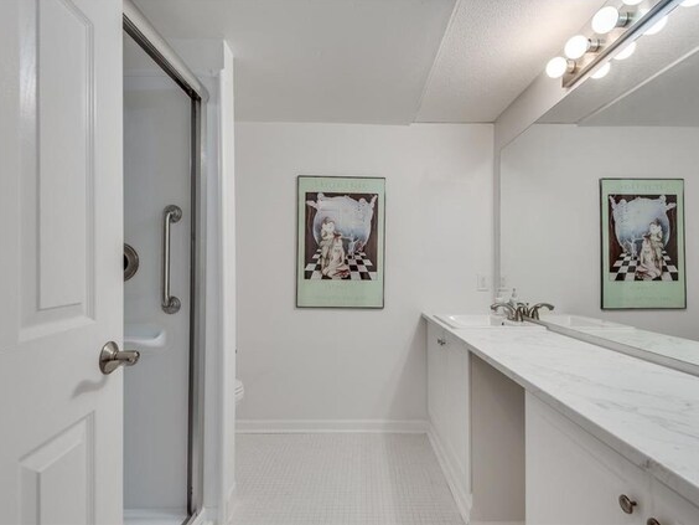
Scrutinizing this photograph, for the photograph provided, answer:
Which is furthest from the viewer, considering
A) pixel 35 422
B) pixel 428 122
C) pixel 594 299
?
pixel 428 122

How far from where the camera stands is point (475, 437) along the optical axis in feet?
5.59

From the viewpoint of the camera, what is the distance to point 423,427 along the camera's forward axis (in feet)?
9.04

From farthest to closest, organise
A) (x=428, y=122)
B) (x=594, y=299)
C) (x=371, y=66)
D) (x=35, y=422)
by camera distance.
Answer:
1. (x=428, y=122)
2. (x=371, y=66)
3. (x=594, y=299)
4. (x=35, y=422)

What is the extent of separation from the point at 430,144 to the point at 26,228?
8.30 ft

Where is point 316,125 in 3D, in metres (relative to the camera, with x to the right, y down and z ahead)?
(-0.23, -0.98, 2.80)

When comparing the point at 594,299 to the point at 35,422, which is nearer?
the point at 35,422

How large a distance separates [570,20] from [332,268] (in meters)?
1.91

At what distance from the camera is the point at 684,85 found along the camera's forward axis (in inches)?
50.0

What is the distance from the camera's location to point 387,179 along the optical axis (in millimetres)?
2792

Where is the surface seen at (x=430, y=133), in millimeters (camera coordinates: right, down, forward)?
(595, -940, 2796)

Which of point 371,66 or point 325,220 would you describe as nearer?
point 371,66

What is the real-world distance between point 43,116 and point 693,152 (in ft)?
5.82

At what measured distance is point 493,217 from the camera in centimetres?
278

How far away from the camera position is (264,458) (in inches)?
95.4

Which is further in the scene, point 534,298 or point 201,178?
point 534,298

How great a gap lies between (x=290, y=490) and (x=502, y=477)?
1089mm

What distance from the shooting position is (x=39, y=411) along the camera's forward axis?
2.35 feet

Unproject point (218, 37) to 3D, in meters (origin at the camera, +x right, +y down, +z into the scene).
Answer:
(-0.60, -1.03, 1.80)

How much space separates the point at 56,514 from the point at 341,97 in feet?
7.44

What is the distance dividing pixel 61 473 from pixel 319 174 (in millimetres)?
2299

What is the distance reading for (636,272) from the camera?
1.46 m

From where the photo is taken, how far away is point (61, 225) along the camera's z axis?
0.79 metres
